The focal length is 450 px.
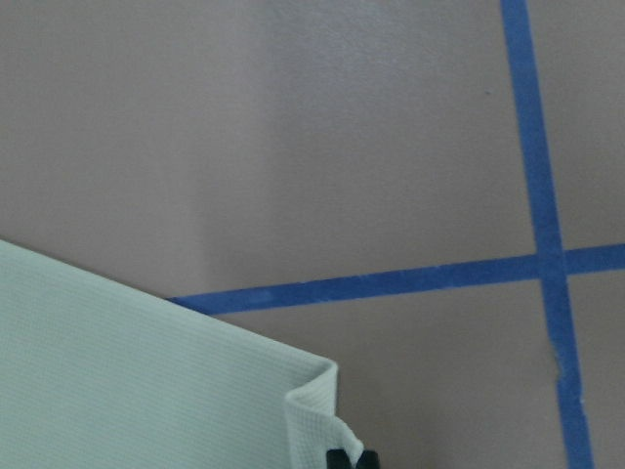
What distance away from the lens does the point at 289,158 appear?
0.651 feet

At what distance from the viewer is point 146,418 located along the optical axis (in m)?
0.20

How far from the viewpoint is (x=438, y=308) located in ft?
0.62

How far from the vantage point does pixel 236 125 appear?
202 mm

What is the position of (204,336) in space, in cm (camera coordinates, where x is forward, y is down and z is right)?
(20.0, 4.6, -4.8)

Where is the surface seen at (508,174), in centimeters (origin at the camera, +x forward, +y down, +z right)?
(18.5, -2.4, 8.0)

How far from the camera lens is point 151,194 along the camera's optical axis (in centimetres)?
20.9

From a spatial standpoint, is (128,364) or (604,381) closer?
(604,381)

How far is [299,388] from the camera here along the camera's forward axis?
0.18m

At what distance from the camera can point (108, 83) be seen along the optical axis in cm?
21.1

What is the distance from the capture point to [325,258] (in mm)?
196

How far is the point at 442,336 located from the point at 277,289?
7.3 cm

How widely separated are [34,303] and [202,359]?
0.290 feet

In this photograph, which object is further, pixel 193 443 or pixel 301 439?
pixel 193 443

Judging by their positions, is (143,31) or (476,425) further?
(143,31)

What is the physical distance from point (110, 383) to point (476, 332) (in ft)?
0.54

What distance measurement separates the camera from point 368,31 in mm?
193

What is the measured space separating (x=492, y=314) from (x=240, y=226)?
0.372 feet

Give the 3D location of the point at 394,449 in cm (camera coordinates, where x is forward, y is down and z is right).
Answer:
(19.3, 9.3, 3.4)

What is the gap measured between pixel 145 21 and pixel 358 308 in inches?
6.41

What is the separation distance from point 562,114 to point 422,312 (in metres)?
0.10
